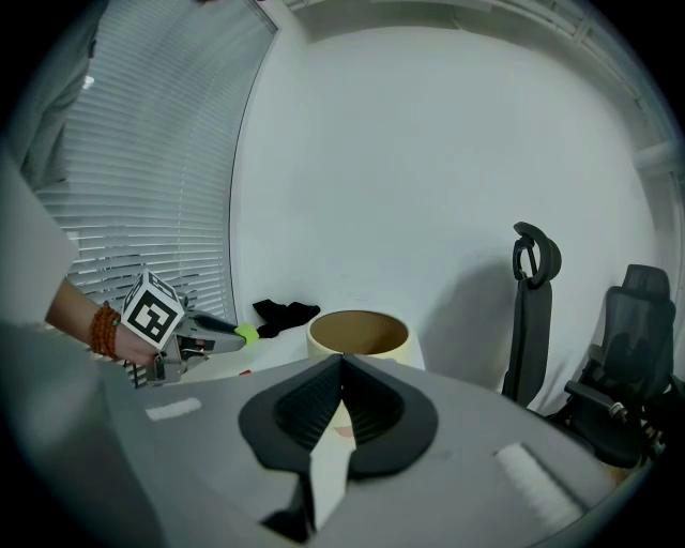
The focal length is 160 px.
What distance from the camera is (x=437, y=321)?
58.9 centimetres

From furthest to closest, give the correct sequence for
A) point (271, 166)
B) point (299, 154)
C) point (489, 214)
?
1. point (299, 154)
2. point (271, 166)
3. point (489, 214)

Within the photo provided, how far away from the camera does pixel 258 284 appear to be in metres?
0.581

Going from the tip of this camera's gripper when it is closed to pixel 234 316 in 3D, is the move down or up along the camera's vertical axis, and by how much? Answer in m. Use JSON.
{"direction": "down", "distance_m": 0.098}

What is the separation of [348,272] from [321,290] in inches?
5.94

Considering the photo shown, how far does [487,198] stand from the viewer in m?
0.470

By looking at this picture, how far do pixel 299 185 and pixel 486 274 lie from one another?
0.880 metres

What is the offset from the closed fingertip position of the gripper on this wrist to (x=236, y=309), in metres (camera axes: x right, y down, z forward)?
(-0.364, 0.075, 0.382)

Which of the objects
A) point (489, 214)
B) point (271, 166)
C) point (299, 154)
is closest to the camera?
point (489, 214)

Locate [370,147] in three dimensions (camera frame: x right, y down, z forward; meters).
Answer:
(0.113, -0.525, 0.570)

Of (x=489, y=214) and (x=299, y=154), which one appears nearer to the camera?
(x=489, y=214)

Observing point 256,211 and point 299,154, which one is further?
point 299,154

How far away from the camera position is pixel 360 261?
650 millimetres

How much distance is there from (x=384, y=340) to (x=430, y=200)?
1.736 ft

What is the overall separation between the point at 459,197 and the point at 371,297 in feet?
1.730

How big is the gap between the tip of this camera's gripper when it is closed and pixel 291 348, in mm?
450

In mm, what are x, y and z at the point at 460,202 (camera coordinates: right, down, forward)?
(444, -266, 507)

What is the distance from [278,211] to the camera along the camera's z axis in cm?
66.1

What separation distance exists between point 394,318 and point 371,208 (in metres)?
0.458

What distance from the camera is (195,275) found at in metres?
0.373

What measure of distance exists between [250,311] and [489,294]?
930 millimetres

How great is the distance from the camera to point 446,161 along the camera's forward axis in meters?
0.496

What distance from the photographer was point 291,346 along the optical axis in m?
0.493

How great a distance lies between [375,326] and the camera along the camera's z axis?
0.343 meters

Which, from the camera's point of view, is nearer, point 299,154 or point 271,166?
point 271,166

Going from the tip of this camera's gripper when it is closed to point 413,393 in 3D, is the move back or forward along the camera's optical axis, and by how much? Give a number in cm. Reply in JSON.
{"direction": "back", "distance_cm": 5.0}

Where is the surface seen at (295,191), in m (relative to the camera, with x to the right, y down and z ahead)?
(-0.221, -0.379, 0.684)
